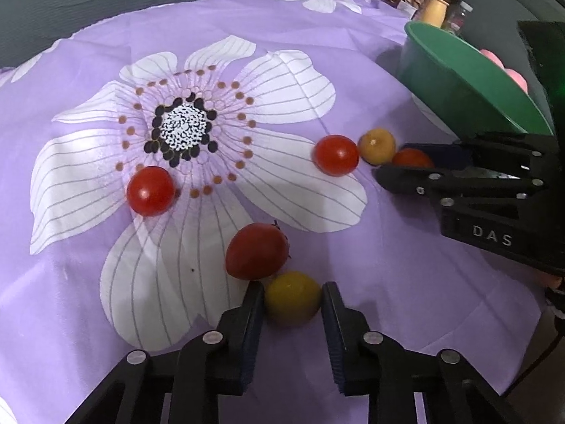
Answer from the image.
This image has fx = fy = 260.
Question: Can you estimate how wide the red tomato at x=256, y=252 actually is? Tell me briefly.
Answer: Somewhere near 2.9cm.

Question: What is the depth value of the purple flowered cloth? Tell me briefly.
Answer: The camera is 16.0cm from the purple flowered cloth.

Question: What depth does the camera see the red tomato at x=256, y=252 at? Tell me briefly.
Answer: The red tomato at x=256, y=252 sits about 11.2cm away.

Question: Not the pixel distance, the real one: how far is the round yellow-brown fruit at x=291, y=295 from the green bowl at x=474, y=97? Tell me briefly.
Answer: It's about 18.7cm.

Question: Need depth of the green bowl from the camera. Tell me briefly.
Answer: Estimated at 14.3cm.

